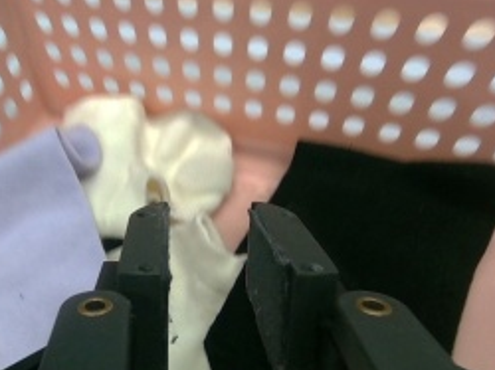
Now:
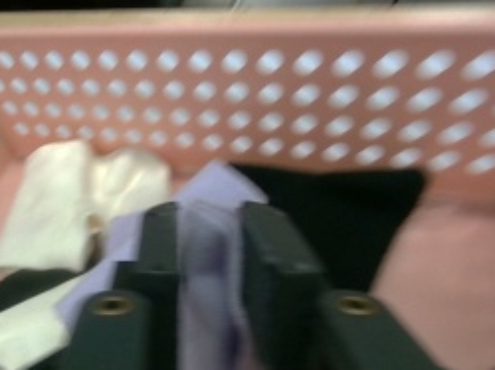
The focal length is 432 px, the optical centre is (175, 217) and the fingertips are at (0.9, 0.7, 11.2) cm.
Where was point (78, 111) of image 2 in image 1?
[134, 63]
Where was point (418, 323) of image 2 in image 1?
out of view
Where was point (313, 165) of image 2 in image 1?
[399, 150]
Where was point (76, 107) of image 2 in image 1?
[132, 59]
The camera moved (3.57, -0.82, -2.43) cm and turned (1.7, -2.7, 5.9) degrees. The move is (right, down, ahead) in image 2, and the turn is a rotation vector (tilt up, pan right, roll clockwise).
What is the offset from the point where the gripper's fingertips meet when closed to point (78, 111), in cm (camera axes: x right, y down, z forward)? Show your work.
Match in image 1: (134, 63)
Lens distortion: small
Corrected for the turn = (134, 63) rotated by (-1.7, 2.7, -5.9) degrees = (140, 82)
Disparity in x = 140 − 78 = 62 px
Pixels from centre = 140 − 175 = -35 px
Depth = (focal length × move right − pixels from centre × move ahead) ÷ disparity = (432 × 3.57 − (-35) × (-2.43)) ÷ 62 = (1542.24 − 85.05) ÷ 62 = 1457.19 ÷ 62 = 23.5 cm
Right of the camera = (x − centre x) × depth ÷ focal length = (78 − 175) × 23.5 ÷ 432 = -5.3 cm
Down from the camera = (y − centre y) × depth ÷ focal length = (111 − 217) × 23.5 ÷ 432 = -5.8 cm
From the fingertips = (right, down, depth) − fingertips = (-5.3, -5.8, 23.5) − (0.9, 0.7, 11.2) = (-6.2, -6.5, 12.3) cm
Would the fingertips close on that exact spot? no
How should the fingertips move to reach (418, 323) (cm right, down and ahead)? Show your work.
Match in image 1: out of view, so can't triangulate
Depth by eye ≈ 16.9 cm
Right of the camera = (x − centre x) × depth ÷ focal length = (418 − 175) × 16.9 ÷ 432 = 9.5 cm
Down from the camera = (y − centre y) × depth ÷ focal length = (323 − 217) × 16.9 ÷ 432 = 4.1 cm
From the fingertips = (right, down, depth) − fingertips = (9.5, 4.1, 16.9) − (0.9, 0.7, 11.2) = (8.6, 3.4, 5.7) cm
Would the fingertips close on that exact spot? no
